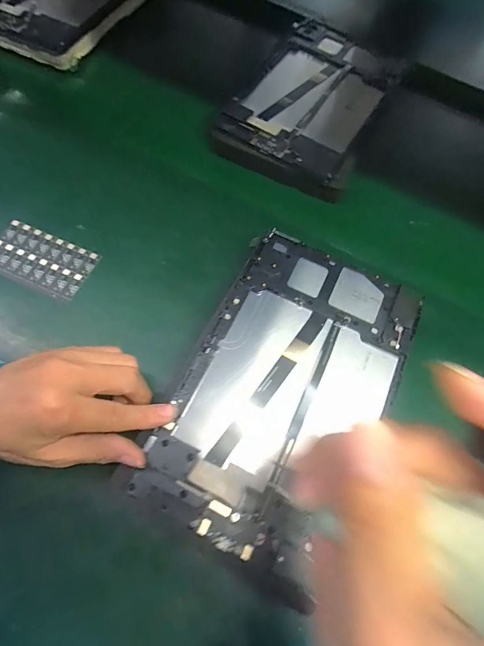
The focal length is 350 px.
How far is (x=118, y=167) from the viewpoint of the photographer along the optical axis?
0.450 metres

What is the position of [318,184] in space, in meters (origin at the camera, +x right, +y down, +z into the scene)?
(0.079, -0.144, 0.365)

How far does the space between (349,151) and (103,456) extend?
0.374m

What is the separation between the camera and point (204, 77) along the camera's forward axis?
623 mm

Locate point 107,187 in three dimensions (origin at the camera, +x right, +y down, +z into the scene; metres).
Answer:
(-0.176, -0.177, 0.459)

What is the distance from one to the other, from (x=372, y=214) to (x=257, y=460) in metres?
0.268

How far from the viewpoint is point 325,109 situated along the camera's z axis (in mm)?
410

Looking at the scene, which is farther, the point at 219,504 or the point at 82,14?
the point at 82,14

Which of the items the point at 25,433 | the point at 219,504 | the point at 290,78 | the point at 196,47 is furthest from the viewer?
the point at 196,47

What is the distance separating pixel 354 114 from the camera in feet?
1.339

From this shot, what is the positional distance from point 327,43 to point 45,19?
1.170 feet

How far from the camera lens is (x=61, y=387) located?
0.691ft

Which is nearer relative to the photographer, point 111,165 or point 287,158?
point 287,158

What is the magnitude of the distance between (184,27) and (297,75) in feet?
0.837

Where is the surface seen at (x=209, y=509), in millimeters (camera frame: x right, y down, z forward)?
(-21, 122, 230)

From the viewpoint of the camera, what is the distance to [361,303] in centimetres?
30.0

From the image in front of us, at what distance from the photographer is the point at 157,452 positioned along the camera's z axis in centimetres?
24.4

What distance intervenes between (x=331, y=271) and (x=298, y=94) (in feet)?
0.788

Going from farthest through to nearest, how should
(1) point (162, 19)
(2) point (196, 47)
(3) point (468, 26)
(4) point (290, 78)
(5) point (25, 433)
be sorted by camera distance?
(3) point (468, 26) > (2) point (196, 47) > (1) point (162, 19) > (4) point (290, 78) > (5) point (25, 433)

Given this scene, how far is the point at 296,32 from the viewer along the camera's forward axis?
0.449m

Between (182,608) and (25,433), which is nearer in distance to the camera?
(25,433)

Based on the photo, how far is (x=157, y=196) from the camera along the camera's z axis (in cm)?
46.1
